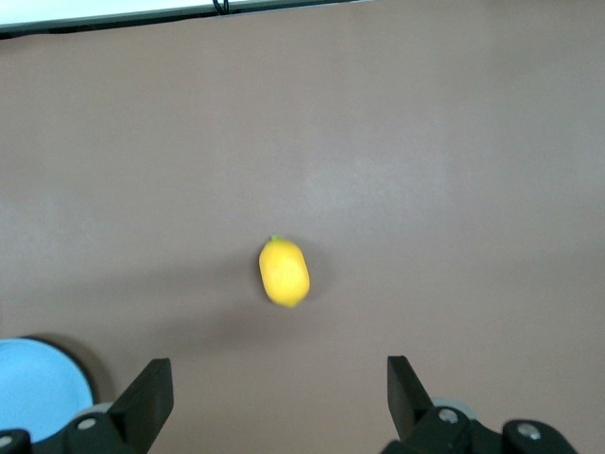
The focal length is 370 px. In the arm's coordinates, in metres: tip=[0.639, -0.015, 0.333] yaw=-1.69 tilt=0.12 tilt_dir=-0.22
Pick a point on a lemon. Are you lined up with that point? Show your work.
Lemon: at (284, 271)
Going straight down, the gripper lands at: (291, 280)
Error right in the image ≈ -0.008 m
Error up in the image ≈ 0.010 m
Image right, in the arm's axes = (cos(yaw), sin(yaw)) = (cos(-1.69), sin(-1.69)) = (-0.119, -0.993)
Image up, in the arm's axes = (-sin(yaw), cos(yaw)) = (0.993, -0.119)
Move = error right × image right + error up × image up = -0.008 × (-0.119, -0.993) + 0.010 × (0.993, -0.119) = (0.011, 0.007) m
Target = tip + move = (0.639, -0.015) + (0.011, 0.007) = (0.650, -0.008) m
Length of the move = √(0.011² + 0.007²) = 0.013 m
Lined up (within 0.02 m)? 0.013 < 0.02, so yes
